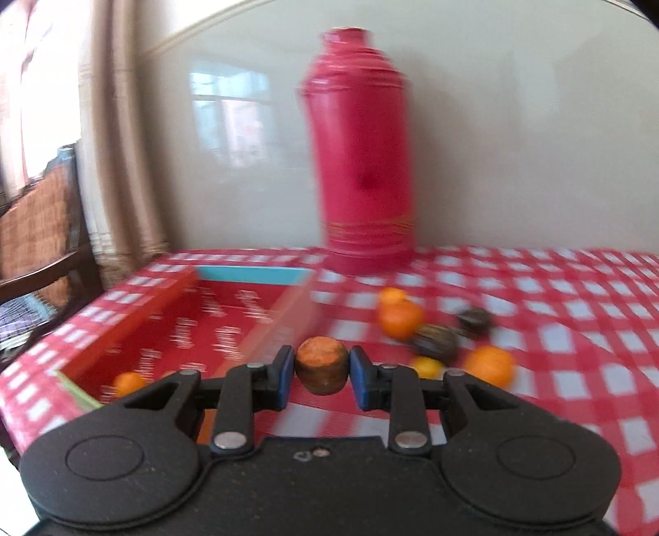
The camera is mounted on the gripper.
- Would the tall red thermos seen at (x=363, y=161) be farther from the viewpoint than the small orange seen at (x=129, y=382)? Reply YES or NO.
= YES
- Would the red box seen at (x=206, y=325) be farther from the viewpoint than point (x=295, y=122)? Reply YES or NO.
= NO
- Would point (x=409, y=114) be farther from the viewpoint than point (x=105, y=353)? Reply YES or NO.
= YES
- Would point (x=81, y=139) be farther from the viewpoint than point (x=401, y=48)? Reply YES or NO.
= YES
